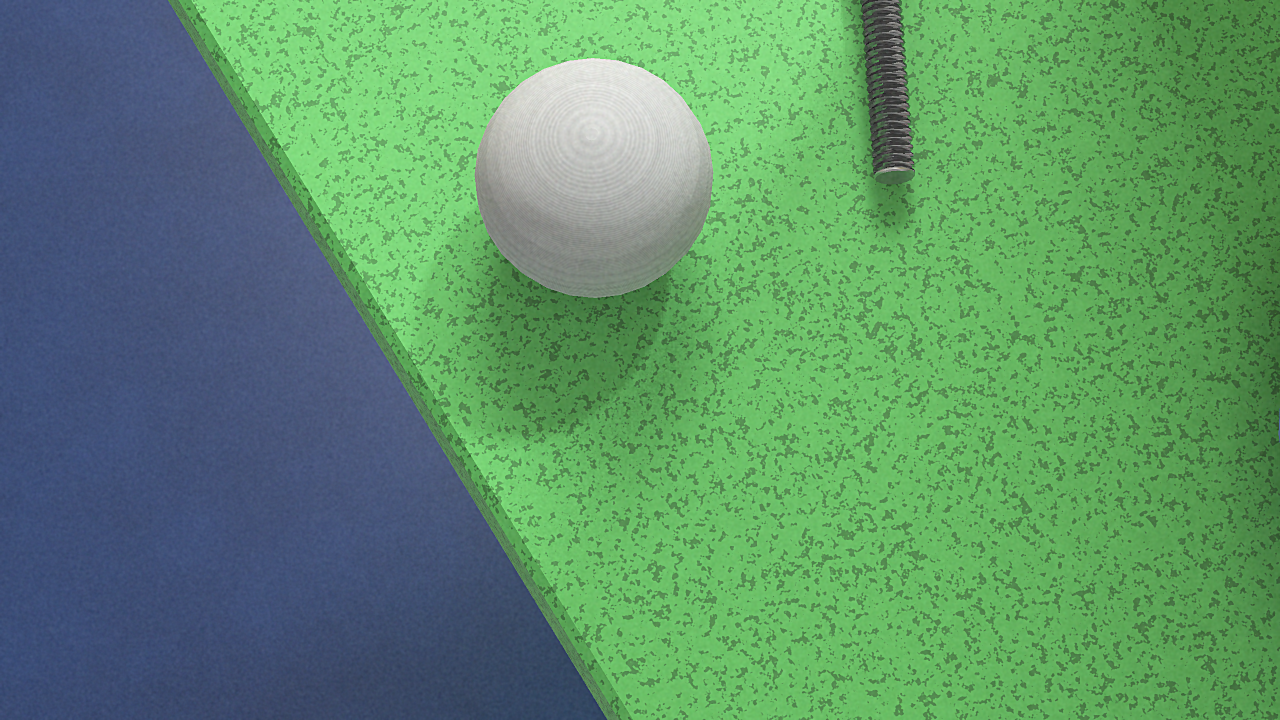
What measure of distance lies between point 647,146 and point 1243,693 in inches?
5.66

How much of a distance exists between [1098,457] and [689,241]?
8.5cm

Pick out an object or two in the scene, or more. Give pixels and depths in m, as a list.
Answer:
- ball (594, 177): 0.444 m

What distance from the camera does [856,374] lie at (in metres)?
0.477

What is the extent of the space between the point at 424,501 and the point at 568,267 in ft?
2.616

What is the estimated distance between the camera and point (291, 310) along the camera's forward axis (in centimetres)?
126.8

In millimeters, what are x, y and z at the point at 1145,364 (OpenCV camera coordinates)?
(93, 1, 478)

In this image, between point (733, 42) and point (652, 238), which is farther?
point (733, 42)

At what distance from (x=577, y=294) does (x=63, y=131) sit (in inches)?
34.75

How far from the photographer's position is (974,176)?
19.23 inches

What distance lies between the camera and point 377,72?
0.495 metres

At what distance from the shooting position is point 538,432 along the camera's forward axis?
0.474 m

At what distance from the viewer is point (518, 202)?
44.9cm

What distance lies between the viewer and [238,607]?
122.6 cm

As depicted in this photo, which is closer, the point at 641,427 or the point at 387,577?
the point at 641,427

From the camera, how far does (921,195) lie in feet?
1.599

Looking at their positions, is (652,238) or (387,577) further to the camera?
(387,577)

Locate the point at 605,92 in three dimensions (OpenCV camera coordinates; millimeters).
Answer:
(-6, -46, 449)
